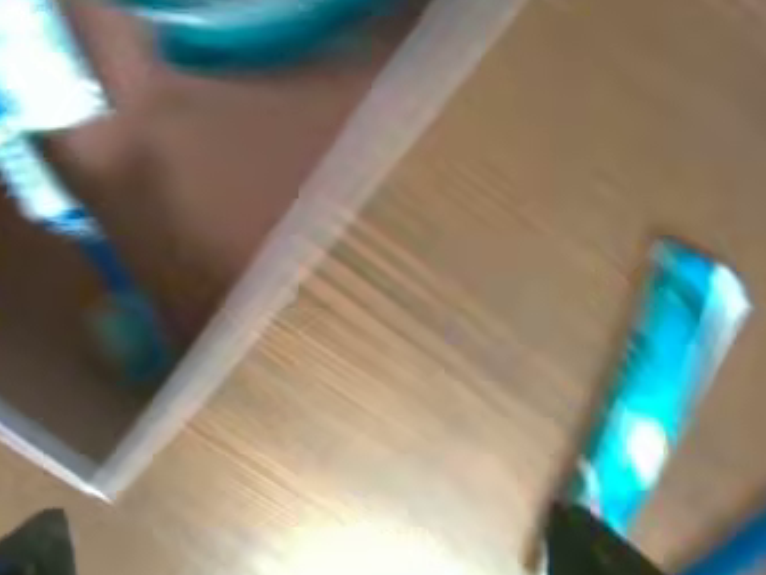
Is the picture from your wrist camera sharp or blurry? It is blurry, with soft edges on most of the objects.
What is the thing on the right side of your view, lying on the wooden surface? A shiny, bright blue elongated object
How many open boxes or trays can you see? One
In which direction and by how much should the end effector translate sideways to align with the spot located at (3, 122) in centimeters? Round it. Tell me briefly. Roughly 10 centimetres left for the spot located at (3, 122).
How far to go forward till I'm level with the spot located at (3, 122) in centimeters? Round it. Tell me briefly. Looks like 17 centimetres.
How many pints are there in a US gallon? Eight pints
